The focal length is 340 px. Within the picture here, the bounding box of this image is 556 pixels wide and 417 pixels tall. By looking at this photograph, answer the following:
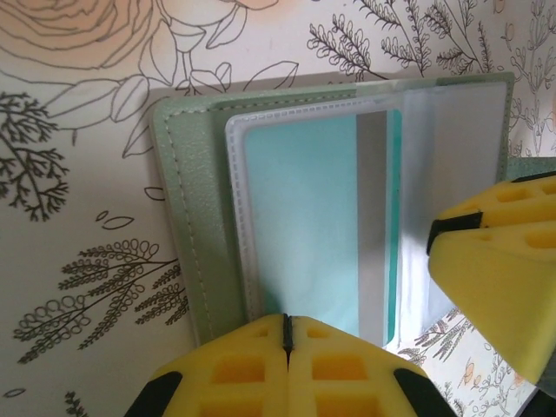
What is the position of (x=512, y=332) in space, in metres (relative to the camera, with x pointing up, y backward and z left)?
(-0.031, -0.085, -0.059)

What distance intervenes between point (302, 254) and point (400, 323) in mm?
72

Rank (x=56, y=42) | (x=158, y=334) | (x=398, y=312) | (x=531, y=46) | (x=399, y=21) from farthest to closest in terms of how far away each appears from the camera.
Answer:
1. (x=531, y=46)
2. (x=398, y=312)
3. (x=399, y=21)
4. (x=158, y=334)
5. (x=56, y=42)

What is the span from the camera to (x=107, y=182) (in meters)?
0.070

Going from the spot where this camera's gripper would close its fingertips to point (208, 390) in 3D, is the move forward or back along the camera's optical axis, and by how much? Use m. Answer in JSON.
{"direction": "back", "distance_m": 0.036}

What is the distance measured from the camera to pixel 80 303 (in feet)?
0.236

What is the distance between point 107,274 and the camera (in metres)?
0.074

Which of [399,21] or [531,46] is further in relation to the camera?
[531,46]

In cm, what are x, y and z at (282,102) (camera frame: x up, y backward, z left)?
(2.7, -8.8, 0.0)

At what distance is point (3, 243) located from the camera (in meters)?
0.062

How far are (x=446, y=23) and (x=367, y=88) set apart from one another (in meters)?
0.050

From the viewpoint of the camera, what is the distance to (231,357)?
2.76 inches

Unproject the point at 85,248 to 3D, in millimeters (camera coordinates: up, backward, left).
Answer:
(-8, -70, 41)

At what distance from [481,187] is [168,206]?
0.144 metres

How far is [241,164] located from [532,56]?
17.3 centimetres

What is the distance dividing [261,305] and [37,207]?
0.058 m

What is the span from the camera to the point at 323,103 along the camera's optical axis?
0.306 ft

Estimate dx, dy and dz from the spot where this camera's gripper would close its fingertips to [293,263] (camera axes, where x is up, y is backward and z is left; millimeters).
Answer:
(19, -3, -2)

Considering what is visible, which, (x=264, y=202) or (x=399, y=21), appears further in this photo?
(x=399, y=21)

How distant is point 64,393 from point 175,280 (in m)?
0.033

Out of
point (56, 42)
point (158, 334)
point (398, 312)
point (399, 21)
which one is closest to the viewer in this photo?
point (56, 42)

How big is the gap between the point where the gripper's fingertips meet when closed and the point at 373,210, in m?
0.048

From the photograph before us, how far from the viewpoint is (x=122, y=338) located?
0.257 ft

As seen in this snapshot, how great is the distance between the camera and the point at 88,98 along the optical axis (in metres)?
0.065

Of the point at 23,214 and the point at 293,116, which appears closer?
the point at 23,214

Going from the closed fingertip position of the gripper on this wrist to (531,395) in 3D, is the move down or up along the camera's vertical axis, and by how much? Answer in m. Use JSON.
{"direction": "down", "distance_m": 0.133}

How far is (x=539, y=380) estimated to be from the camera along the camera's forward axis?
0.275ft
